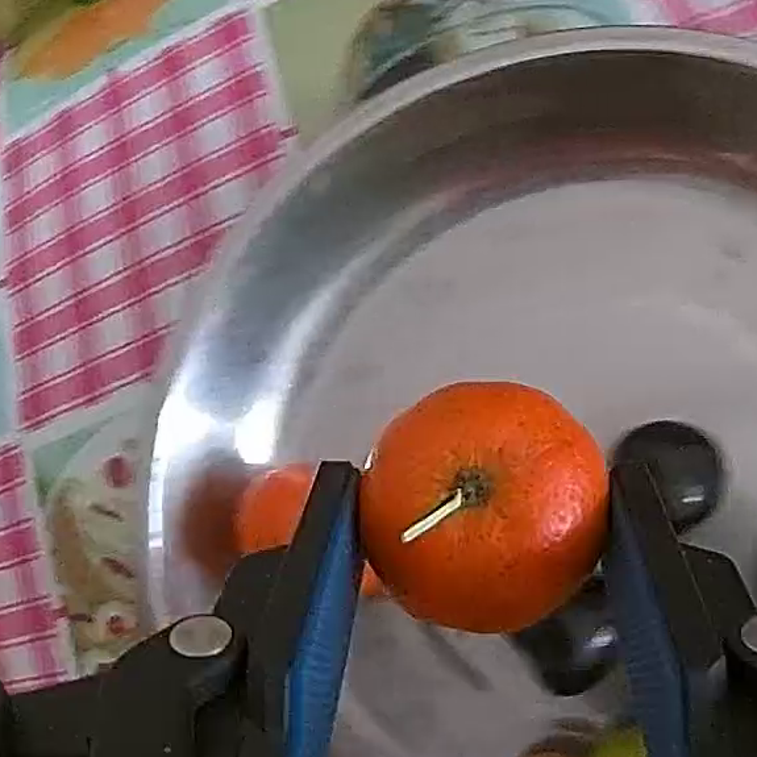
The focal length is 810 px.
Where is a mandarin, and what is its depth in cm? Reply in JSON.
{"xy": [485, 507], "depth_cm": 10.2}
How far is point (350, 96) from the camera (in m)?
0.25
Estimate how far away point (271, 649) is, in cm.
7.4
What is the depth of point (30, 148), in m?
0.28
